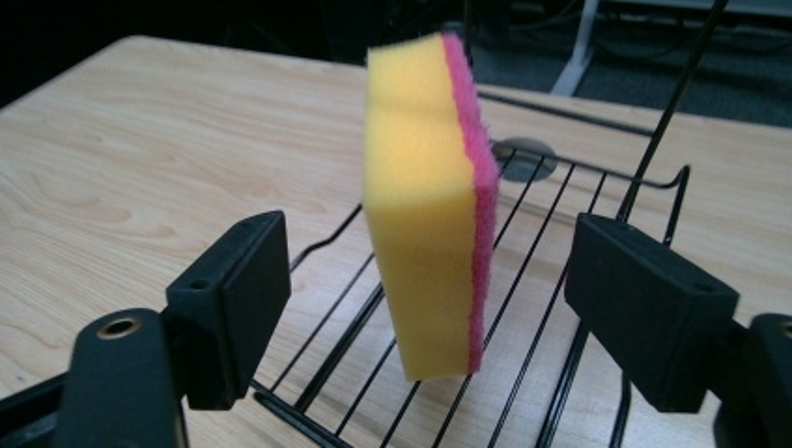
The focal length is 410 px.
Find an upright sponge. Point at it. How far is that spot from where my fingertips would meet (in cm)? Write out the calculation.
Where the fingertips would meet: at (427, 247), depth ~ 11.2 cm
Upright sponge: at (424, 204), depth ~ 8.8 cm
Forward = object depth - fingertip depth = 8.8 - 11.2 = -2.4 cm
Right of the fingertips ~ -0.2 cm
Down from the fingertips ~ -1.1 cm
Distance = sqrt(forward**2 + right**2 + down**2) = sqrt((-2.4)**2 + (-0.2)**2 + (-1.1)**2) = 2.6 cm
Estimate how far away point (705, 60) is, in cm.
139.5
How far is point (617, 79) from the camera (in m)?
1.392
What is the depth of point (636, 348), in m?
0.077
